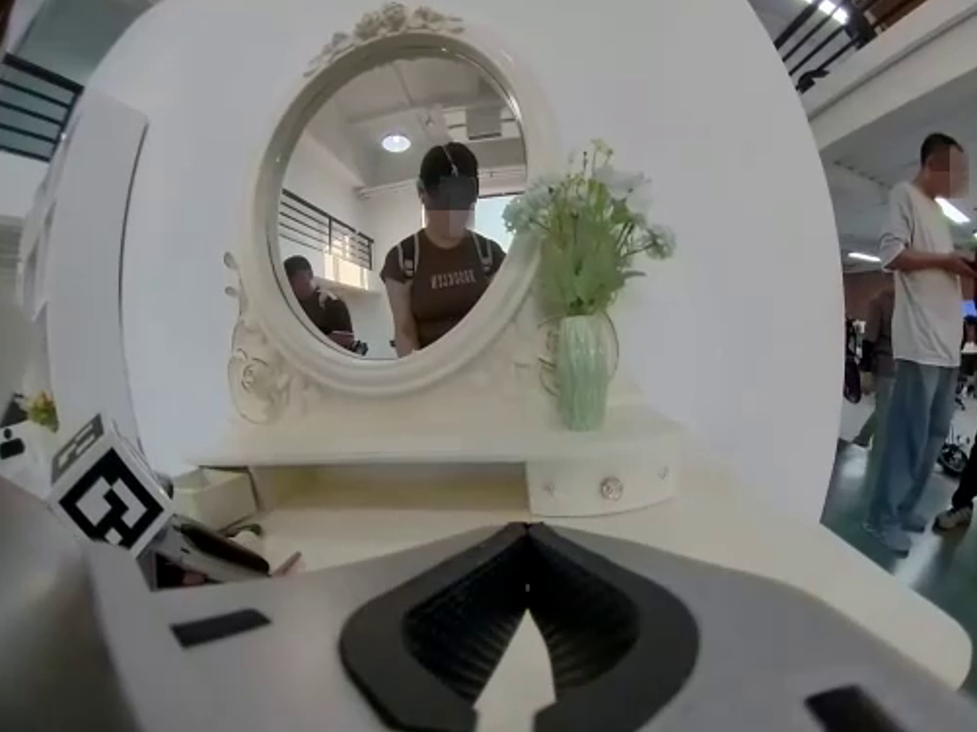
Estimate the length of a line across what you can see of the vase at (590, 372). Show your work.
Physical size ≈ 5.6 cm
Edges: (557, 372), (610, 372)
Apparent size = 610 - 557 = 53 px
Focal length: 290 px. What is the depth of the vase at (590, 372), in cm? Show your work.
Depth = focal length * physical size / apparent size = 290 * 5.6 / 53 = 30.6 cm
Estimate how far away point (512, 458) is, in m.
0.291
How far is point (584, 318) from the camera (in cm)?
30.1
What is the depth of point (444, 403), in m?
0.407
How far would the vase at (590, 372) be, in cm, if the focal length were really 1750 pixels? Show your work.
Depth = focal length * physical size / apparent size = 1750 * 5.6 / 53 = 184.9 cm
